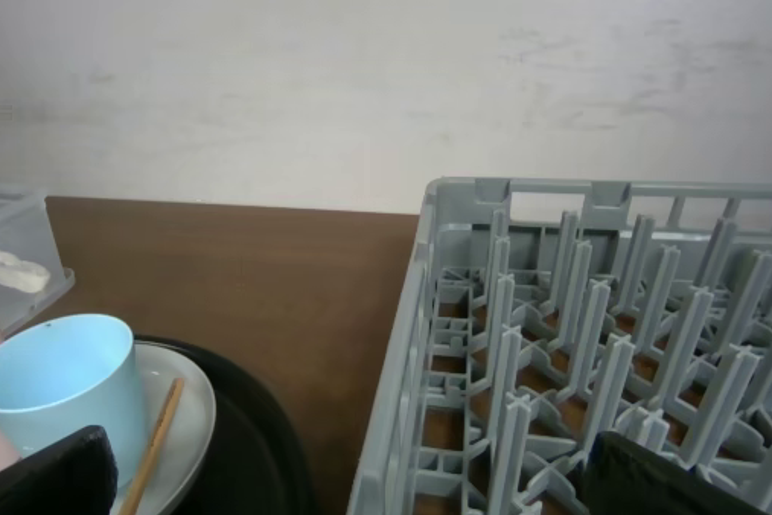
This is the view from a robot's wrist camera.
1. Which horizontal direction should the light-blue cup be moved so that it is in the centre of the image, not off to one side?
right
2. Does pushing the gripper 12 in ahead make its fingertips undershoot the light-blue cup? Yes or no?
no
